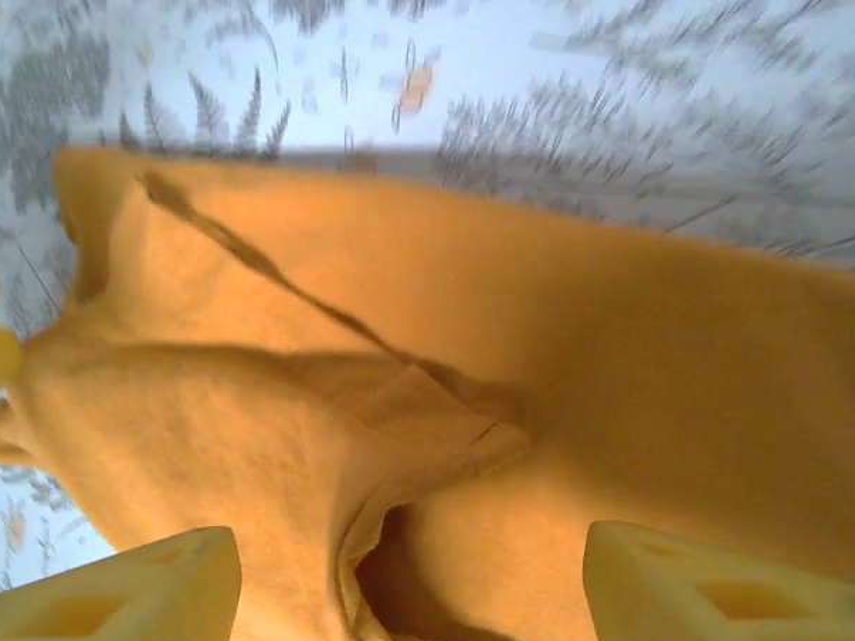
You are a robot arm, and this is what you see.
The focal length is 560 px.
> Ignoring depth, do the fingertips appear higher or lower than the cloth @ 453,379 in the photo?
Lower
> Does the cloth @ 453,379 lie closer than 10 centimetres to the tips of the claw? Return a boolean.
True
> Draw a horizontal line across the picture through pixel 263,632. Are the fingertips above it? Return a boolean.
True
